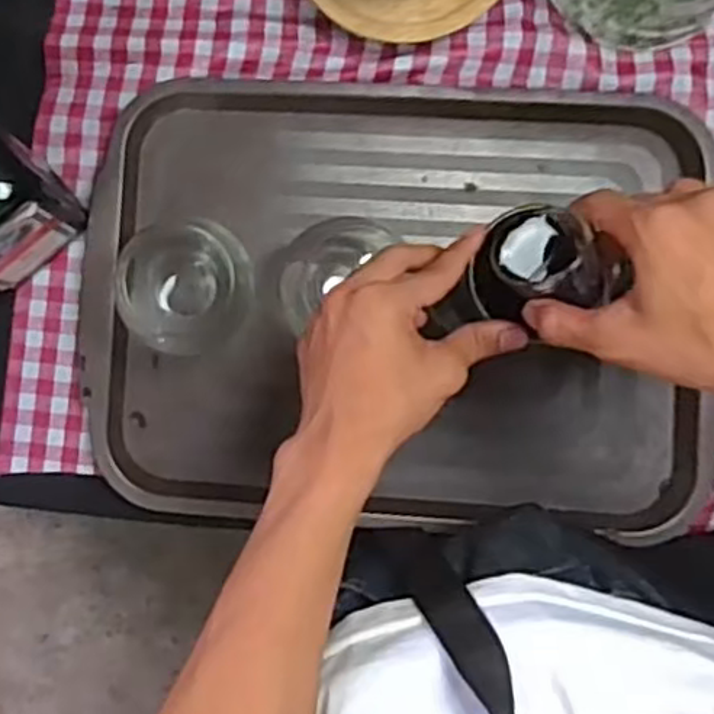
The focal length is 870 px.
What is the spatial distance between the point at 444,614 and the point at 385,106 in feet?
1.148

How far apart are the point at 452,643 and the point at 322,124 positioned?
36.4 cm

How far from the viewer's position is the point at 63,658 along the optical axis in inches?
49.57

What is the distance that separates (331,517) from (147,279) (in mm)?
255

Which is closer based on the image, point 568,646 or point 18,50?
point 568,646

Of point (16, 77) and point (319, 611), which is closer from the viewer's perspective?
point (319, 611)

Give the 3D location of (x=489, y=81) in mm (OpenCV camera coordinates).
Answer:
(89, -195, 630)

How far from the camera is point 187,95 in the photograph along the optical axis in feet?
1.959

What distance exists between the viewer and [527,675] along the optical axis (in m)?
0.415

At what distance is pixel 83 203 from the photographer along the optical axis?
1.970 feet

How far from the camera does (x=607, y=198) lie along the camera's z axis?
43.6cm

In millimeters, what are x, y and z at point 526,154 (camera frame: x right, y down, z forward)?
(114, -145, 642)

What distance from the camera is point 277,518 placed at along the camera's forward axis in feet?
1.395

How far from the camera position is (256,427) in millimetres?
621

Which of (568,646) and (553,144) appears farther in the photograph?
(553,144)

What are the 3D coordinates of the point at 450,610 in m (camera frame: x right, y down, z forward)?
(0.039, 0.117, 0.437)

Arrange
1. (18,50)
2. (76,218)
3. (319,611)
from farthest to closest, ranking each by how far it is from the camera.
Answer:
(18,50)
(76,218)
(319,611)

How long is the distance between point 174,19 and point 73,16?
0.245 ft

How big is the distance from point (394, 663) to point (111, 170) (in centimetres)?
37.3

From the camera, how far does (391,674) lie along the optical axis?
1.363 ft

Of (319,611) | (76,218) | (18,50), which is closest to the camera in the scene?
(319,611)

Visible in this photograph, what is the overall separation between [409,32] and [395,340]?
0.866ft

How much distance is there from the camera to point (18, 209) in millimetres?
451
